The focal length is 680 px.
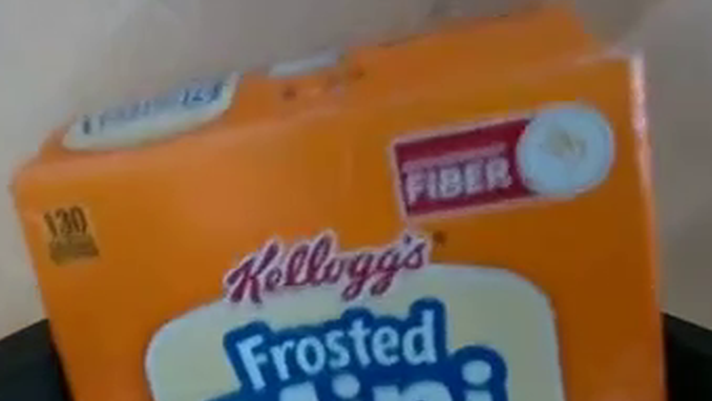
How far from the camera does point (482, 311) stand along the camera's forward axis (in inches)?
3.17

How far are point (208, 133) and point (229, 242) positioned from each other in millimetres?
13

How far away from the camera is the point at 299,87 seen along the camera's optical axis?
0.09 m

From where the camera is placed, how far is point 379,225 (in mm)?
78

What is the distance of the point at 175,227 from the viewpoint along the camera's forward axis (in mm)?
79

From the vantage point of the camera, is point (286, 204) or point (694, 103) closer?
point (286, 204)

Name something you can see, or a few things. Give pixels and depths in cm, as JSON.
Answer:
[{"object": "upright orange cereal box", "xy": [349, 332], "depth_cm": 8.1}]

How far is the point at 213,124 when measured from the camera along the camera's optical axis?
0.08 meters

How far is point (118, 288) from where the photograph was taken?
0.264 ft

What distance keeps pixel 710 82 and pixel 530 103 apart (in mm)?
56

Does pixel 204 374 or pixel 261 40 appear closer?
pixel 204 374

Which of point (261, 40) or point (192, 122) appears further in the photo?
point (261, 40)

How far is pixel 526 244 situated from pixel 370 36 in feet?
0.17

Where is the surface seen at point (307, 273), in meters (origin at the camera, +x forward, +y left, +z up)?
(0.080, 0.006, -0.009)

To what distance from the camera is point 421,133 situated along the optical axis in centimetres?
7.6

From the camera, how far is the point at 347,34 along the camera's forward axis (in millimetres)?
114

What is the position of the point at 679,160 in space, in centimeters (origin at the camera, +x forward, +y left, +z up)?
(11.8, -5.4, 0.7)
